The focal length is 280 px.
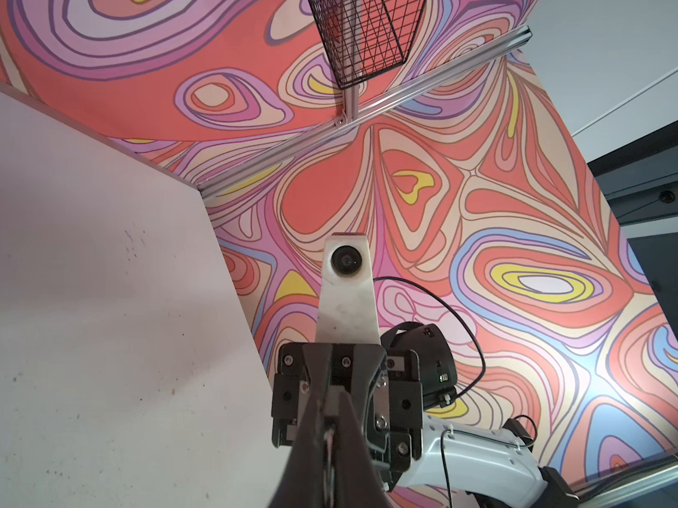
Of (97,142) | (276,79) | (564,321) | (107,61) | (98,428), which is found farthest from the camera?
(564,321)

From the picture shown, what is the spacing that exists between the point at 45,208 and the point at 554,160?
100.8cm

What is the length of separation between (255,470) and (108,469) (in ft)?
0.966

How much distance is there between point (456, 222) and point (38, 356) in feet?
2.570

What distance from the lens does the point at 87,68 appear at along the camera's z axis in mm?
368

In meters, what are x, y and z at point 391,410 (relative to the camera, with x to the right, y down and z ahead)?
(0.034, 0.097, 0.191)

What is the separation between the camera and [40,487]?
21.8 cm

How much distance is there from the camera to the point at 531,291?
28.70 inches

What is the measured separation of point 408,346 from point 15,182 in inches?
17.29

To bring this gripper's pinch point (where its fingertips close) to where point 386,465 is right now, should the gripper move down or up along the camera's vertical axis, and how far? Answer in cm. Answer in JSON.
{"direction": "down", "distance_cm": 6.6}

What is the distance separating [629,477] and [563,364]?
26.0cm

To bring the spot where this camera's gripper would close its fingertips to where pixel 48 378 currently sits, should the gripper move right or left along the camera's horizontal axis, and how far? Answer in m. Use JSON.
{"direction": "left", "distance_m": 0.263}

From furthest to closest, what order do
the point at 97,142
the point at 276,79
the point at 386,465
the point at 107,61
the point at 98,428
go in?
the point at 276,79 → the point at 97,142 → the point at 107,61 → the point at 98,428 → the point at 386,465

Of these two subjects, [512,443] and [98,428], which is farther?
[512,443]

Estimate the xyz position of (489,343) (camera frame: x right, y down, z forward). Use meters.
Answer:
(0.372, 0.208, 0.729)

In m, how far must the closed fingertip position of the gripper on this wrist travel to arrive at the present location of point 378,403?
0.097

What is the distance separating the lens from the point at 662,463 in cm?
68.8

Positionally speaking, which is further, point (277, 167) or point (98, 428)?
point (277, 167)

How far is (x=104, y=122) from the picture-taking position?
0.451m

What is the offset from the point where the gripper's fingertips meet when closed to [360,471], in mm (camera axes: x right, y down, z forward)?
(10, -5, -31)

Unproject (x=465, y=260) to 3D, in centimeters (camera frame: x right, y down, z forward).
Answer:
(32.0, 1.4, 74.3)

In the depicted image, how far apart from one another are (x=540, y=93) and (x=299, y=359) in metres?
0.931

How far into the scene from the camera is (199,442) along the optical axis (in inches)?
15.80

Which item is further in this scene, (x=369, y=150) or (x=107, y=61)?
(x=369, y=150)

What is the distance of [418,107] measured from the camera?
2.567 ft

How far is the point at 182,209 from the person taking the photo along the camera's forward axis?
0.609 m

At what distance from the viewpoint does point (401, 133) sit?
0.779 m
